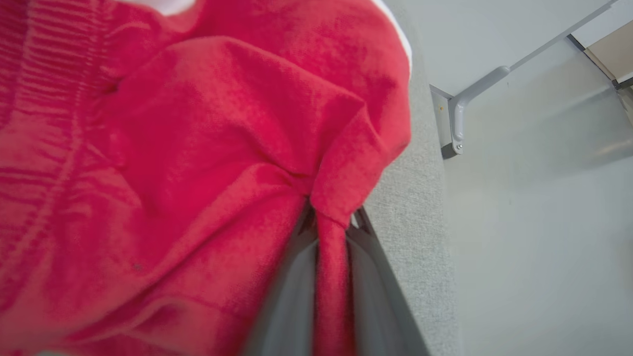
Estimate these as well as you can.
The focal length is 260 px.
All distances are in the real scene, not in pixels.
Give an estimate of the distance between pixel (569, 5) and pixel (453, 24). 249 mm
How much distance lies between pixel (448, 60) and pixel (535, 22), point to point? 204 mm
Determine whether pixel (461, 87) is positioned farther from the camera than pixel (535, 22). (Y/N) Y
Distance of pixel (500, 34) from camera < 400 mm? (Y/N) N
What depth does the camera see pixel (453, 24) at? 609 mm
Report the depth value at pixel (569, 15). 551 mm
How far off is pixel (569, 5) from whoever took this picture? 532 mm
